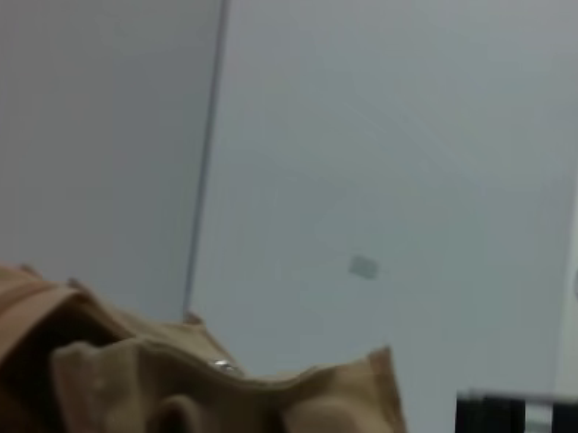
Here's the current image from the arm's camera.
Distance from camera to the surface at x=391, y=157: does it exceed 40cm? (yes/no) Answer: Yes
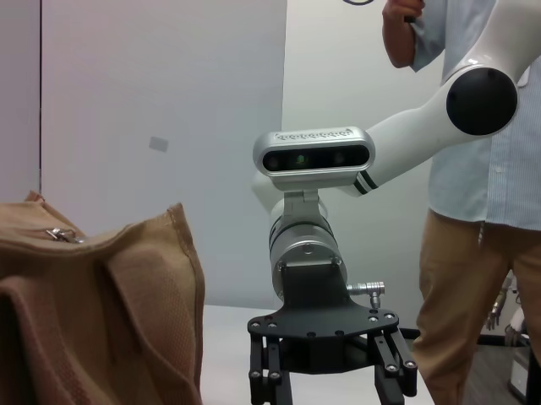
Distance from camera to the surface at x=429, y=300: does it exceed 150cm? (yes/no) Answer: No
